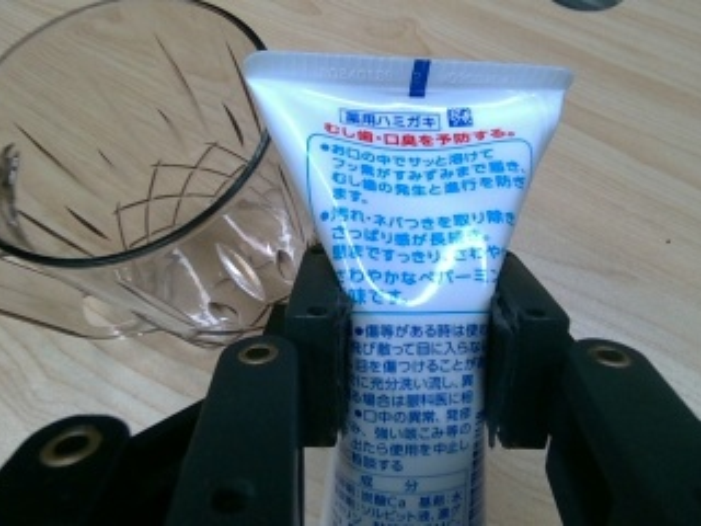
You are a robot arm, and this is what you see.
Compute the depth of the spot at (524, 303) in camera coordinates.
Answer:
7.7 centimetres
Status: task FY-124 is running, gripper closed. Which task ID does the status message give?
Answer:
FY-124
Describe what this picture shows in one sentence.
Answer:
A black gripper holds a white tube with blue and red Japanese text beside a clear patterned glass on a light wooden surface.
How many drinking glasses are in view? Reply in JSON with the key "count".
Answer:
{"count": 1}
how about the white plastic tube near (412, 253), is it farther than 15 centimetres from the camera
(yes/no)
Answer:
no
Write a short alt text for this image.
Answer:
Gripper holding a toothpaste tube beside a glass
